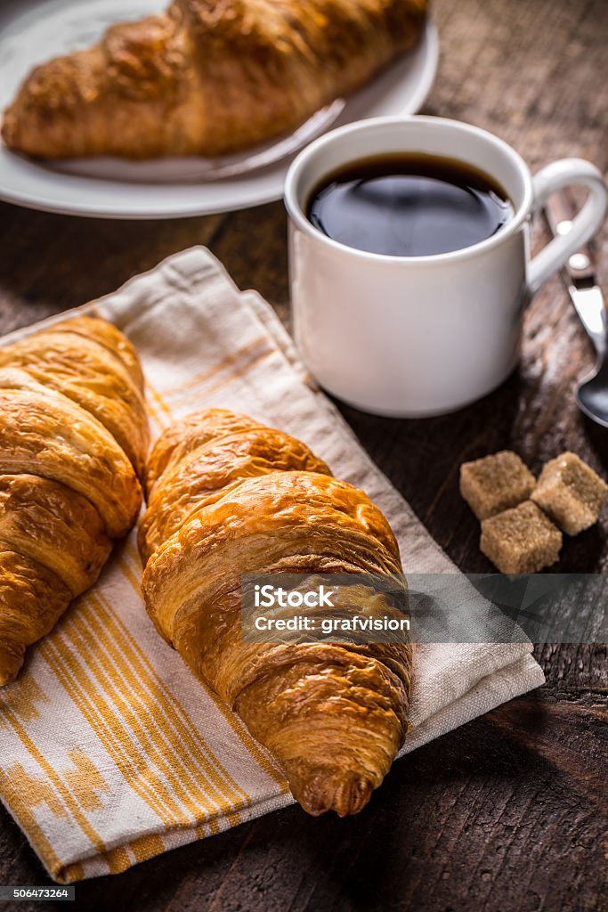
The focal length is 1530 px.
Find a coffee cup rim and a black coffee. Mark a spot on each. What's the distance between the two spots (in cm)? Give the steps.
Coffee cup rim: at (398, 123), depth ≈ 49.7 cm
Black coffee: at (409, 206), depth ≈ 49.0 cm
Offset in the image plane ≈ 2.8 cm
Depth offset = 49.7 − 49.0 = 0.7 cm
Straight-line distance = √(offset in the image plane² + depth offset²) = √(2.8² + 0.7²) = 2.9 cm
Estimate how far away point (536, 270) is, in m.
0.493
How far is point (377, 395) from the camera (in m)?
0.495
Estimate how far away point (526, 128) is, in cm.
61.6
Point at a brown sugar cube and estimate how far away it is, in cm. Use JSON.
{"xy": [521, 540], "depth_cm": 44.7}
